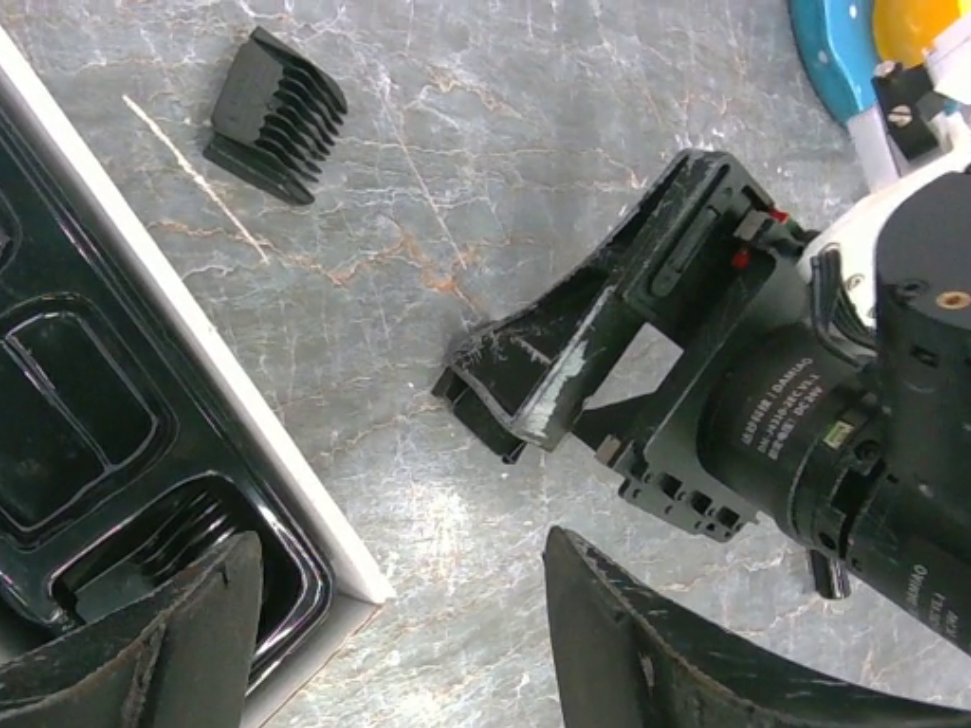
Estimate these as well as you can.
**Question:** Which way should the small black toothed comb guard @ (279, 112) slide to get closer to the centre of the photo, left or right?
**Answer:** right

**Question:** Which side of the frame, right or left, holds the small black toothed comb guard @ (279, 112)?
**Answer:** left

